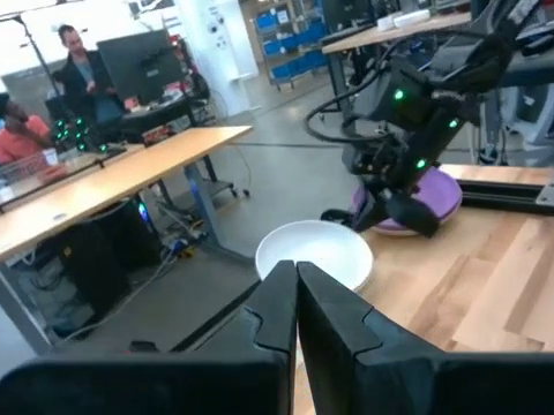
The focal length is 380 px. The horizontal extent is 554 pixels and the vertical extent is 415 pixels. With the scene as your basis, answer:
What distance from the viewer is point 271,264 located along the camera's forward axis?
2.101 ft

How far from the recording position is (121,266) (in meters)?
2.498

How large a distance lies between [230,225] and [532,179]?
93.51 inches

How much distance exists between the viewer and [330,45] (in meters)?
3.149

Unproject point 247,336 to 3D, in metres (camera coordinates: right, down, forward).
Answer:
(-0.005, 0.021, 0.062)

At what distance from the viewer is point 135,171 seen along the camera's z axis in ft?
6.618

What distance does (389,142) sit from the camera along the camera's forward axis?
1.582 ft

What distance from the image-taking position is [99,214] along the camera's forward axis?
2.172 metres

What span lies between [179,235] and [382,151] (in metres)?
2.536

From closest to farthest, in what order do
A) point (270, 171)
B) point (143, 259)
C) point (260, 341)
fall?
point (260, 341)
point (143, 259)
point (270, 171)

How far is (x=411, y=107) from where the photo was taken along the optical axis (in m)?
0.433

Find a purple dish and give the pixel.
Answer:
(432, 197)

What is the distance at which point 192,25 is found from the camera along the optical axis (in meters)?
5.305

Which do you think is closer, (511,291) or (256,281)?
(511,291)

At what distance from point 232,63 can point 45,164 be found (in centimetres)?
368.6

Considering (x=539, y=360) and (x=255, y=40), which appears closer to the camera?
(x=539, y=360)

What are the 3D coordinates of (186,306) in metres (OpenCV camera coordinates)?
(-0.530, 0.576, 2.152)

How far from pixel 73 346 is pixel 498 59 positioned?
237.5 cm
